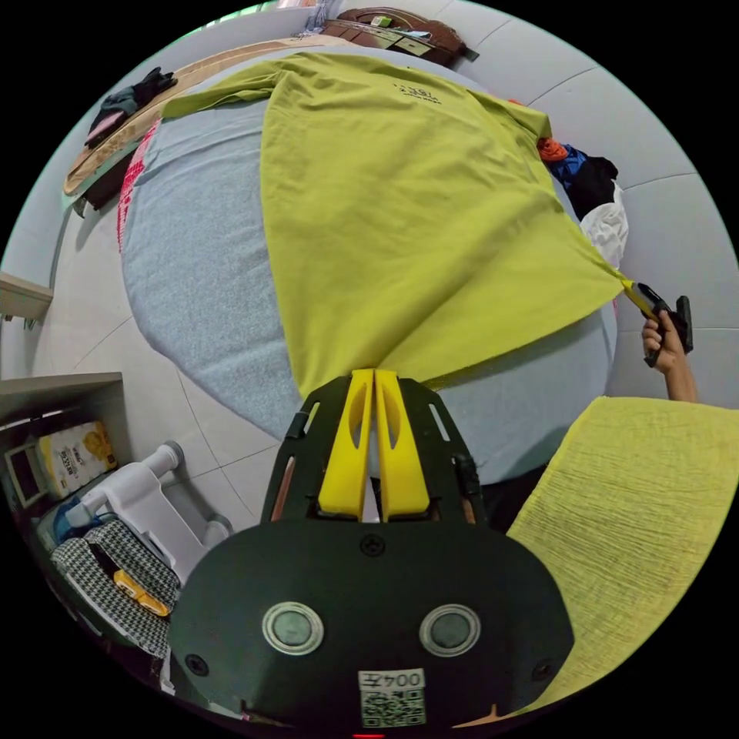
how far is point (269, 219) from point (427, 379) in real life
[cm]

About 22.5 cm.

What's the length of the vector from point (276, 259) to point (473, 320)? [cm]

About 21.7 cm.

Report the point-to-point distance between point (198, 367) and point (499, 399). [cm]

About 33.7 cm.

